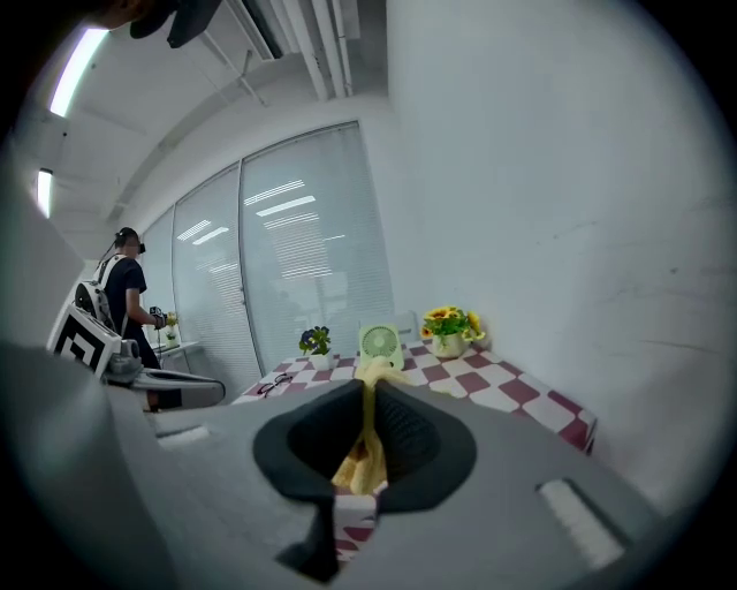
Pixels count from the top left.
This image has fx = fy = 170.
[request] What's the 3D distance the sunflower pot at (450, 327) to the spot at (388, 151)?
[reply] 124.9 cm
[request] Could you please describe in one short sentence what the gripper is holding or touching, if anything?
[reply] The gripper is holding a pale yellow, soft-looking item between its jaws.
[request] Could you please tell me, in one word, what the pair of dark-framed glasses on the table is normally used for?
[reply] Seeing
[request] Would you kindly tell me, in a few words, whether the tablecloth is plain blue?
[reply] No, it is checkered.
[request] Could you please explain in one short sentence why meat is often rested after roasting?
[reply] Resting lets the juices settle back through the meat, so less is lost when it is sliced.
